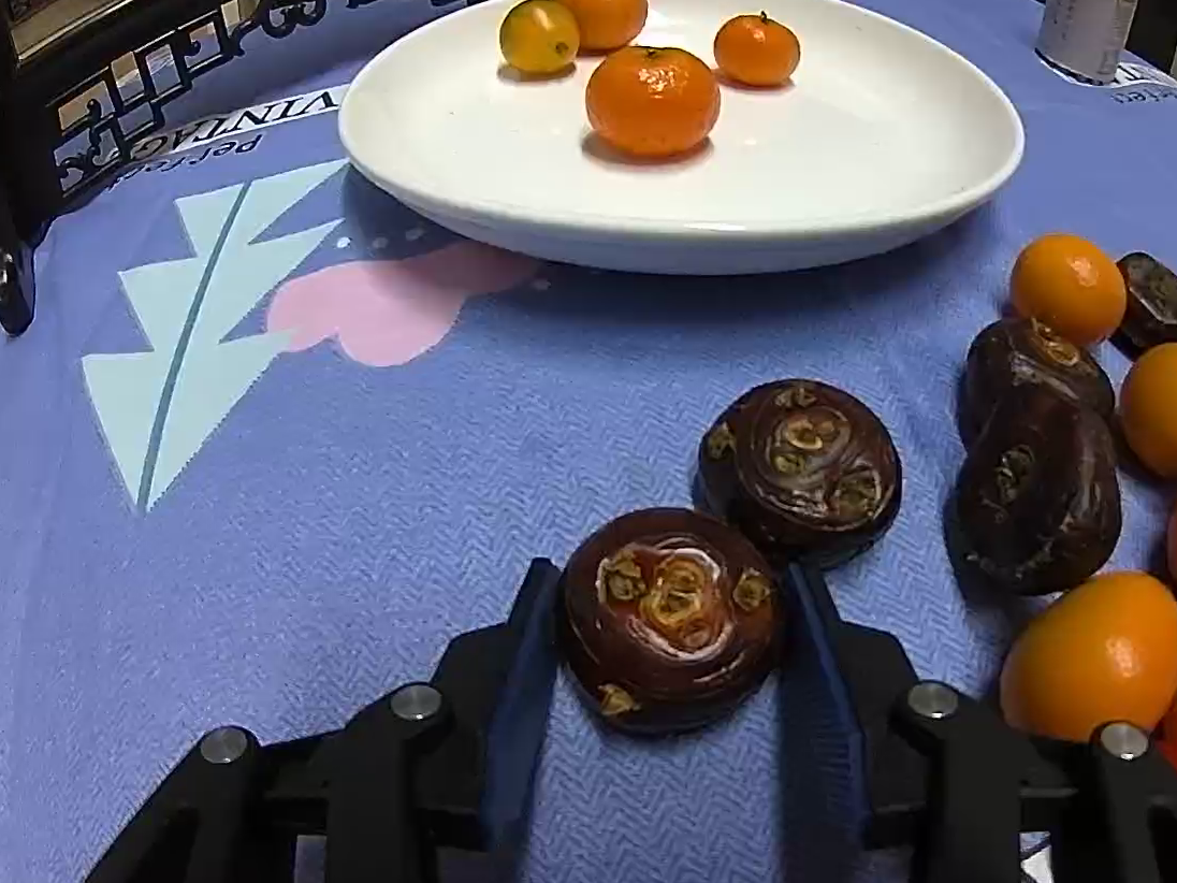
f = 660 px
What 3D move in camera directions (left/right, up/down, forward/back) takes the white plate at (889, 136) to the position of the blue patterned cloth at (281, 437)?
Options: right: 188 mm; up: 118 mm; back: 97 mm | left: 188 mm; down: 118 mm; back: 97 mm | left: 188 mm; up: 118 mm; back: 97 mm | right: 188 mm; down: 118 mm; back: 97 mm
left: 188 mm; down: 118 mm; back: 97 mm
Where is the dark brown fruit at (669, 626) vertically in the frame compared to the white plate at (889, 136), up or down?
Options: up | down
down
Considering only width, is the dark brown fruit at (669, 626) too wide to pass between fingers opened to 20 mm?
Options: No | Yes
Yes
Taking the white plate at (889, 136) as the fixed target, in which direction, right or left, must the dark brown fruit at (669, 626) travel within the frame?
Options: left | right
right
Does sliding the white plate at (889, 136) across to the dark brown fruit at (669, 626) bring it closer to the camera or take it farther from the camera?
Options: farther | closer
closer
